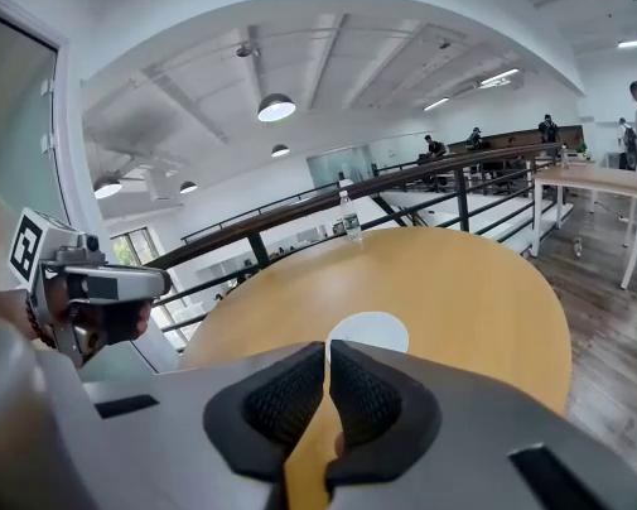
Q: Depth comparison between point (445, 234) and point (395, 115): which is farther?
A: point (395, 115)
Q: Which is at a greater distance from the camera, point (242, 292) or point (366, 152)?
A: point (366, 152)
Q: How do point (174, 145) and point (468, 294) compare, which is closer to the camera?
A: point (468, 294)
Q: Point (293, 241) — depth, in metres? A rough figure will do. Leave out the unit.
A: 5.6
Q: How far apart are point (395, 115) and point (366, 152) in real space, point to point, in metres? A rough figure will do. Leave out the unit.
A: 1.7
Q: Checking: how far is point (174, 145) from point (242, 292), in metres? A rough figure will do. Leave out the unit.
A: 5.3
